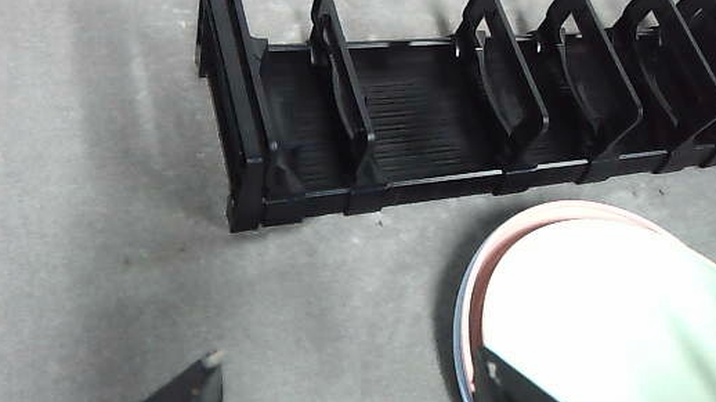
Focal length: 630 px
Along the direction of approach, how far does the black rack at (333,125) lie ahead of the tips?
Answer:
Measured along the approach axis, the fingertips are short of the black rack at (333,125) by 28.4 cm.
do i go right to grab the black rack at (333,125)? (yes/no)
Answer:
No.
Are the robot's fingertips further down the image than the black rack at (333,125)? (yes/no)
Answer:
Yes.
